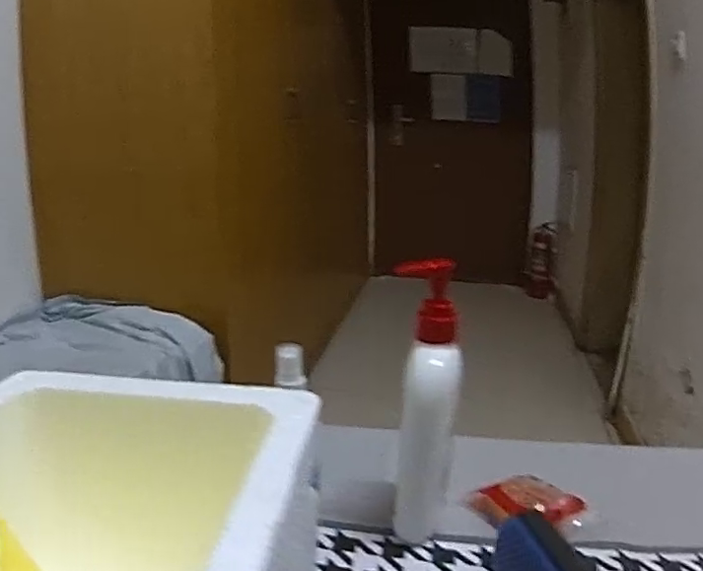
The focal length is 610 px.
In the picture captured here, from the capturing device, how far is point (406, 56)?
3.654 metres

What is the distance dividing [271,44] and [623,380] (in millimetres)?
1682

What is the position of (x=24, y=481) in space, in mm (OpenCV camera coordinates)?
(-168, 102, 269)

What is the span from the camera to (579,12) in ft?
9.056

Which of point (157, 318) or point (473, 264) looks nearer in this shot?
point (157, 318)

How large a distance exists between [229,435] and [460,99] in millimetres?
3697

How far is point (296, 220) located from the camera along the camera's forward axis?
2.148 metres

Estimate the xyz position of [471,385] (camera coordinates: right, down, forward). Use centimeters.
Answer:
(50.6, 40.2, 245.8)

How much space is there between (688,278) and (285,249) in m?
1.297

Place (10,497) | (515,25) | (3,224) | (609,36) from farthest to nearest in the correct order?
(515,25) > (609,36) > (3,224) > (10,497)

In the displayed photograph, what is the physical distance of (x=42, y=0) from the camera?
1.362 metres

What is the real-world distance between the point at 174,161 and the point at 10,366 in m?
0.638

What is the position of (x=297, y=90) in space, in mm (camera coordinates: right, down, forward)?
(-177, -704, 2096)

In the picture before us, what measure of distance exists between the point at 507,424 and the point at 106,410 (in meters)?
2.031

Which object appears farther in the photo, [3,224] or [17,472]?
[3,224]

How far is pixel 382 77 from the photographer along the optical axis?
12.197 ft

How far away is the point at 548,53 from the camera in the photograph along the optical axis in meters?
3.484

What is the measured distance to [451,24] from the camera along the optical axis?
355.1 centimetres

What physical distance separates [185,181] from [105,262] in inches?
13.33

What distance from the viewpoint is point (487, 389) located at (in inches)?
95.24

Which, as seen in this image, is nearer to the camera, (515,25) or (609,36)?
(609,36)

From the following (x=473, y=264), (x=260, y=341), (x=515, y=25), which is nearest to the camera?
(x=260, y=341)

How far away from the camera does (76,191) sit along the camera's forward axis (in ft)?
4.911
